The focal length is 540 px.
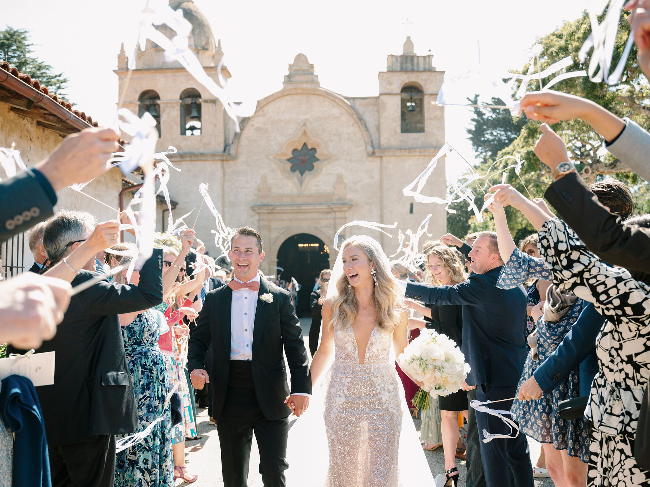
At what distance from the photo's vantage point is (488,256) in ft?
15.1

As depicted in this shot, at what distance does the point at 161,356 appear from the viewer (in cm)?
435

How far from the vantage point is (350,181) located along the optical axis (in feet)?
79.6

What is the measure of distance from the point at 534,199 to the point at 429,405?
13.4 feet

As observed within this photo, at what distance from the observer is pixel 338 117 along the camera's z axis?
2436cm

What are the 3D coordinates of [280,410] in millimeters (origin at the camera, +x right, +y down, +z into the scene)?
(-346, 1293, 4150)

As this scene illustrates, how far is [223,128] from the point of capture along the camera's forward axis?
2440 centimetres

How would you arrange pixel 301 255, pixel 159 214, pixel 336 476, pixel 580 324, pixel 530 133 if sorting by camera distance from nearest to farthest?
1. pixel 580 324
2. pixel 336 476
3. pixel 530 133
4. pixel 159 214
5. pixel 301 255

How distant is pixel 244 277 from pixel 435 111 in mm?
20848

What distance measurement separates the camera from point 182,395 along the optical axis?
19.6 ft

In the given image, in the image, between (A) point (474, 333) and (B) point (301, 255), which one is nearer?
(A) point (474, 333)

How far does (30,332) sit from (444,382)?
3.29 metres

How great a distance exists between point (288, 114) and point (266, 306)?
21.0 meters

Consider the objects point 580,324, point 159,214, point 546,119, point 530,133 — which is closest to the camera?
point 546,119

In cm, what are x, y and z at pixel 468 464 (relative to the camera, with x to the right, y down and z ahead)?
(129, 199, 486)

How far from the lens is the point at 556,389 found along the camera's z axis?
363cm

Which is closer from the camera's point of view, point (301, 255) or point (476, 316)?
point (476, 316)

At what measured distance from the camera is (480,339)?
457cm

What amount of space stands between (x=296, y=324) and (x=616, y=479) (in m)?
2.65

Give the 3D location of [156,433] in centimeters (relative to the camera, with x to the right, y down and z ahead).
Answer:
(-128, 144, 405)

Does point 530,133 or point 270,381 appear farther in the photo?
point 530,133

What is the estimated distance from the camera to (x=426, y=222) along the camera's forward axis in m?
5.94

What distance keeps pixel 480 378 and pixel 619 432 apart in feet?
7.39
